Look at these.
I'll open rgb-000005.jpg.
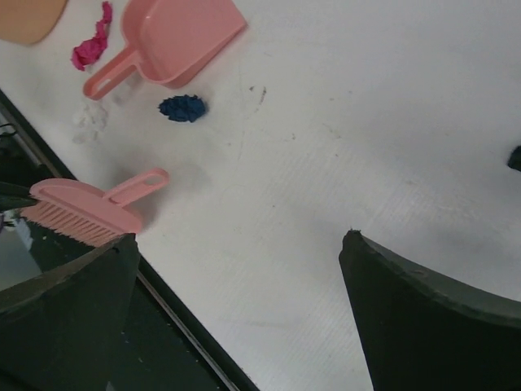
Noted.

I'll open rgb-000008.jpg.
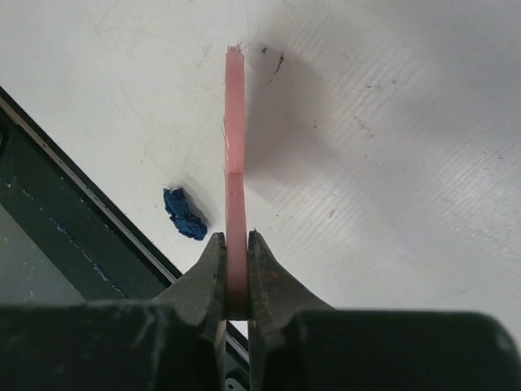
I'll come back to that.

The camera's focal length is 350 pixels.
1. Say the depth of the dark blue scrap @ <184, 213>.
Around 0.33 m.
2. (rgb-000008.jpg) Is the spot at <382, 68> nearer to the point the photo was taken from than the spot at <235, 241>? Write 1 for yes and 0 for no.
0
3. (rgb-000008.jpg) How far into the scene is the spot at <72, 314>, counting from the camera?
0.03 m from the camera.
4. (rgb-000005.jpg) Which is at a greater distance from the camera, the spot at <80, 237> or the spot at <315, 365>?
It's the spot at <80, 237>.
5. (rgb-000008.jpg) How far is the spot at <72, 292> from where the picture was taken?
About 0.47 m from the camera.
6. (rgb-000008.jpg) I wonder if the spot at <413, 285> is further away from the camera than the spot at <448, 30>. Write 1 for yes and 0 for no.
1
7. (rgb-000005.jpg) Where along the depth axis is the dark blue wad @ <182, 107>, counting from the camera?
Approximately 0.38 m.
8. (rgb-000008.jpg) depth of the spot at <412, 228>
It's about 0.27 m away.
